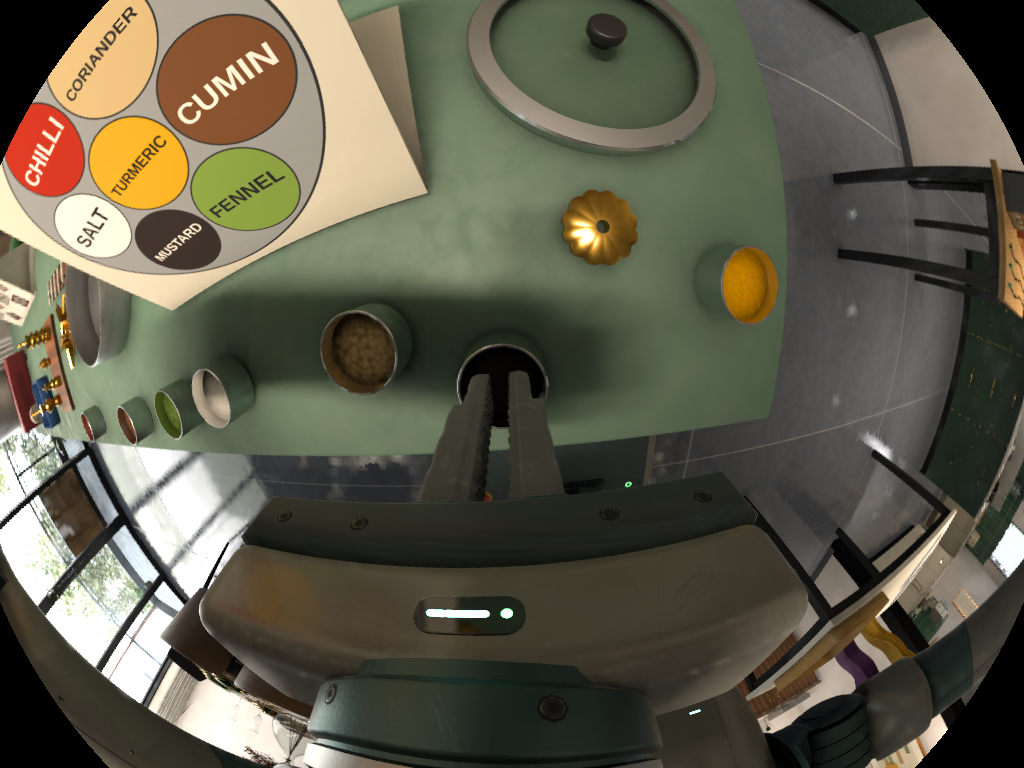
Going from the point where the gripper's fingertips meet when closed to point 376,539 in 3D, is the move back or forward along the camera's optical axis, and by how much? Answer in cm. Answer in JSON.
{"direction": "back", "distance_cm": 14.3}

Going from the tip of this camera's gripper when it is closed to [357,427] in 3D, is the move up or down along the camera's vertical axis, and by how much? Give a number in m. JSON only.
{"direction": "down", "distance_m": 0.033}

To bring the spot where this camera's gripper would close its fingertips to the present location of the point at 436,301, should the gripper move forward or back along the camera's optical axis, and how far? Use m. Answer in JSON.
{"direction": "forward", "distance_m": 0.021}

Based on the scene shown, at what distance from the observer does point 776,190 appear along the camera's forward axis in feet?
0.625

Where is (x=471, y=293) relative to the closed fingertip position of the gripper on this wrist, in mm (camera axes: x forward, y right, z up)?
(19, -21, 67)

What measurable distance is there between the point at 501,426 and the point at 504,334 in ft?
0.205

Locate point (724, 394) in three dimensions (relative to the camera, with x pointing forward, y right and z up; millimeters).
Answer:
(256, 188, -9)

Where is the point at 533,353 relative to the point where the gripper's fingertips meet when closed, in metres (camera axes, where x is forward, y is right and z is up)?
(0.002, 0.020, 0.023)

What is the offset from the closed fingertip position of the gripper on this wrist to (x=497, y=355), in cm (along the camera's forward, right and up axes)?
(0.9, -0.3, 2.3)

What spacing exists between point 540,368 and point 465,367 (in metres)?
0.050

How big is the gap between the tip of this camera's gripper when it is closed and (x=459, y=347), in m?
0.055

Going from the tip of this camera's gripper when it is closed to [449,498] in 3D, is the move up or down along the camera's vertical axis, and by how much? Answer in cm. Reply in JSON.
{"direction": "down", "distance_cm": 3.0}

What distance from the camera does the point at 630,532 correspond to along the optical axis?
0.062 m

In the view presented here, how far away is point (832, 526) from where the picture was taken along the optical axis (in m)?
1.430

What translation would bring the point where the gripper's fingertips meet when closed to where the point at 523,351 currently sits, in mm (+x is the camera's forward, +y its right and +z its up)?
(-5, 14, 24)

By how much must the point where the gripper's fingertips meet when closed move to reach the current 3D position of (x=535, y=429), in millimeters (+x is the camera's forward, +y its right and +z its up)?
(-77, 16, -14)

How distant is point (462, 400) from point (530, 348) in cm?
5.6

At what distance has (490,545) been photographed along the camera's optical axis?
63mm

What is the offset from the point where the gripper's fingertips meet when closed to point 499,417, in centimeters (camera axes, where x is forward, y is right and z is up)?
(2.6, -0.2, -1.9)

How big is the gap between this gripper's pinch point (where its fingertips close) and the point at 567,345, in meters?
0.066
